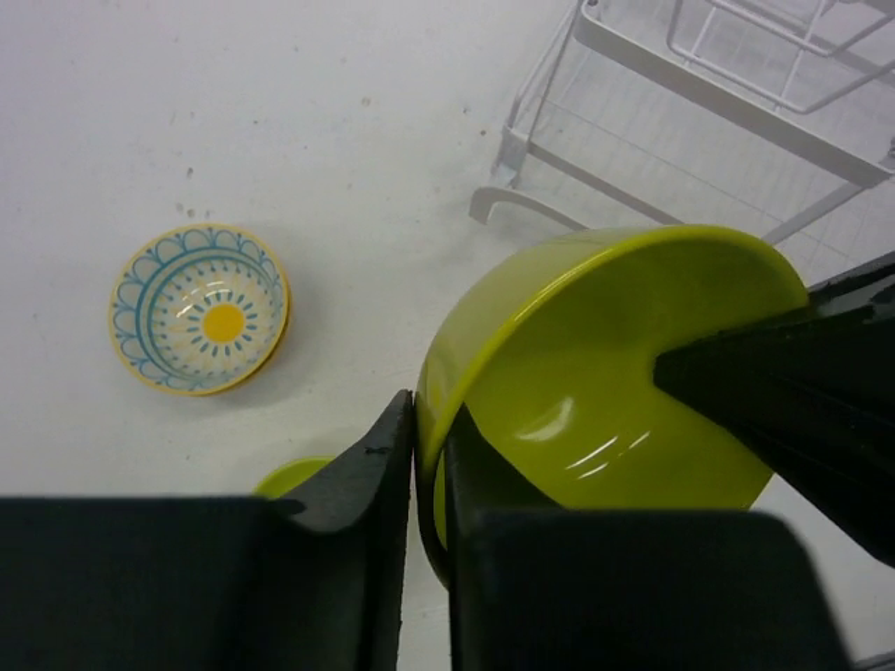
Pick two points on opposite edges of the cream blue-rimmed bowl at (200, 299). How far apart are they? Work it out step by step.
Actual size ≈ 12.2 cm
Opposite edges: (199, 225), (199, 394)
Apparent size = 394 − 225 = 169 px
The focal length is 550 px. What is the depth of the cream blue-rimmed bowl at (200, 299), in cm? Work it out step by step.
Distance from the camera = focal length × actual size / apparent size = 550 × 12.2 / 169 = 39.7 cm
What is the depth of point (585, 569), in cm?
3.2
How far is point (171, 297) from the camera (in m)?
0.407
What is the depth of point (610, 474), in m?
0.187
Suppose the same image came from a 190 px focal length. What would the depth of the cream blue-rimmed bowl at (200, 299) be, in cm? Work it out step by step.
Distance from the camera = focal length × actual size / apparent size = 190 × 12.2 / 169 = 13.7 cm
